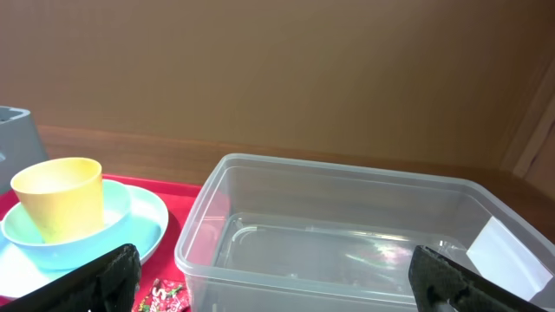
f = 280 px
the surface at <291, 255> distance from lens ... 339 millimeters
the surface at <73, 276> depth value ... 68 millimeters
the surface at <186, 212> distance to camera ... 392 millimeters
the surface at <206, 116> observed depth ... 601 millimeters
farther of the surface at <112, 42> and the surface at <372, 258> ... the surface at <112, 42>
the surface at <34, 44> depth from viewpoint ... 550 millimeters
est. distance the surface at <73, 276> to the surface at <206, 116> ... 553 millimeters
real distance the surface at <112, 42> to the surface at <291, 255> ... 519 millimeters
